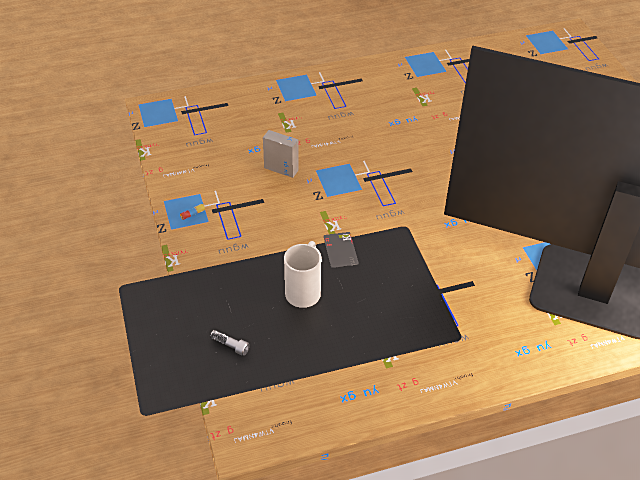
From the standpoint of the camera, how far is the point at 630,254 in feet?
5.00

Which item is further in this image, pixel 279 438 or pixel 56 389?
pixel 56 389

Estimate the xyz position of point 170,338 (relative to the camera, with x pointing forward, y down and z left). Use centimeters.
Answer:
(154.4, 17.5, 26.5)

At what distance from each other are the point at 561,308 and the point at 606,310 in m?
0.08

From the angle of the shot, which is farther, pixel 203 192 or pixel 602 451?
pixel 203 192

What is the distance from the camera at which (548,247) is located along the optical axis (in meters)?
1.69

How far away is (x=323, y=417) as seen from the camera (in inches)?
56.68

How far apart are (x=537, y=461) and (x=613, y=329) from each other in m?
0.62

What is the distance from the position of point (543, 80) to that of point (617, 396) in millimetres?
1362

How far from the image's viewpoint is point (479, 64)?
4.478ft

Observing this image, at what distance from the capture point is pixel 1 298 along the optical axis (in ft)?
8.63

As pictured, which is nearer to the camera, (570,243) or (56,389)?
(570,243)

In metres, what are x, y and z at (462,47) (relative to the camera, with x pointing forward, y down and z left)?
(2.144, -0.474, -0.351)

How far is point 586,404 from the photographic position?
94.50 inches

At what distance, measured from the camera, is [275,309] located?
1.59m

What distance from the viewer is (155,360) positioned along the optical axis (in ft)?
4.96

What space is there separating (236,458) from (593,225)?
72.4 centimetres
